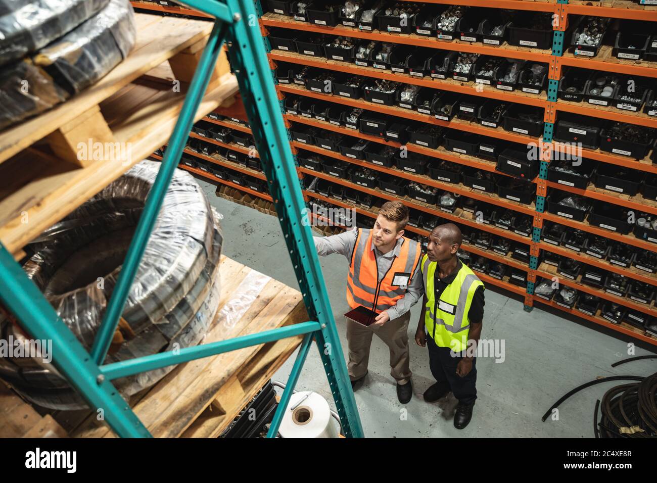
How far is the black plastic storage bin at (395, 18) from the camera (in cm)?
448.4
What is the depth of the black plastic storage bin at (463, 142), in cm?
496.5
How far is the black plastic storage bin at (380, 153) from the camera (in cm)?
553.5
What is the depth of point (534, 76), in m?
4.195
